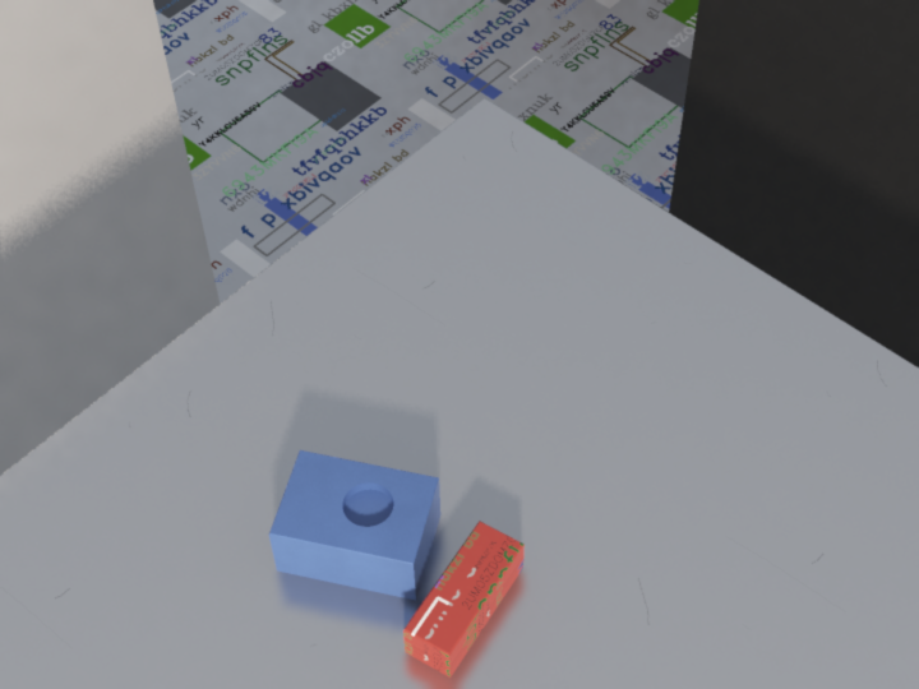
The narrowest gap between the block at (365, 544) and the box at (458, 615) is 0.4 inches.
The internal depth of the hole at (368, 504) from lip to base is 0.2 inches.
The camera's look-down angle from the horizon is 53°.
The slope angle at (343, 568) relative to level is 90°.
